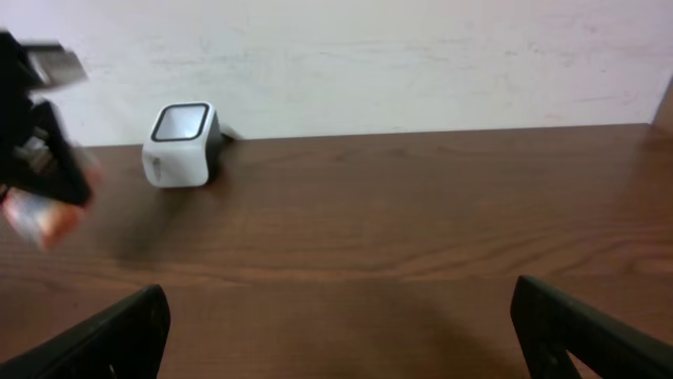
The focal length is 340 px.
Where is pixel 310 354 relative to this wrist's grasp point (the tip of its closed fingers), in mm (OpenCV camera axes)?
(-17, 91, 163)

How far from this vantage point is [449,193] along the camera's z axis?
435mm

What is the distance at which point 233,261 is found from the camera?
1.143ft

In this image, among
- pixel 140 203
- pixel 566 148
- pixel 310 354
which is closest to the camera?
pixel 310 354

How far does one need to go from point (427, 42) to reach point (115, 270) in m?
0.516

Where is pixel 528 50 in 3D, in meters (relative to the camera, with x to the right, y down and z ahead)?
(0.308, -0.218, 0.535)

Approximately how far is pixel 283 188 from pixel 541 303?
1.314 feet

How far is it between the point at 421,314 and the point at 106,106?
0.608m

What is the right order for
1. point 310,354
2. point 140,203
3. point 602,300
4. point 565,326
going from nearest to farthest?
point 565,326, point 310,354, point 602,300, point 140,203

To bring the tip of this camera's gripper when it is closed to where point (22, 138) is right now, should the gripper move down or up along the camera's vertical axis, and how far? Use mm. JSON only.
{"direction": "up", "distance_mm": 68}

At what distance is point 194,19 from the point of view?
514 mm

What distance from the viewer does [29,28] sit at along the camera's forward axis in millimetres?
523

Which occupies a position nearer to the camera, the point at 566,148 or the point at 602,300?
the point at 602,300

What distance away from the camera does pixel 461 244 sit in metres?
0.352

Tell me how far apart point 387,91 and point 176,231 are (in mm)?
387

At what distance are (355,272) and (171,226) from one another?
0.756 ft

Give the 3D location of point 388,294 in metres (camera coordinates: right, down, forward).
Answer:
(0.049, 0.094, 0.303)

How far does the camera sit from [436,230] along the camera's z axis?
1.227 ft

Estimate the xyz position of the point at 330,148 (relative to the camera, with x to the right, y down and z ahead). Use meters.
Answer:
(-0.004, -0.064, 0.563)

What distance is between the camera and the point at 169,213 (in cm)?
43.0

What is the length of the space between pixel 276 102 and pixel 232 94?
2.88 inches

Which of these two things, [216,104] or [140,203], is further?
[216,104]

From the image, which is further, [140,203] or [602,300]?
[140,203]

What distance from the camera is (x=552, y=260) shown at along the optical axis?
1.072 ft

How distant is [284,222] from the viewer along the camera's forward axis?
1.311 feet

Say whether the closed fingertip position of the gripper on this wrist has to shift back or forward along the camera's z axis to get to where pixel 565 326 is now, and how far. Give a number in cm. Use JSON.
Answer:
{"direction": "back", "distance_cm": 1.9}

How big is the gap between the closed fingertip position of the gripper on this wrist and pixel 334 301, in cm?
21.5
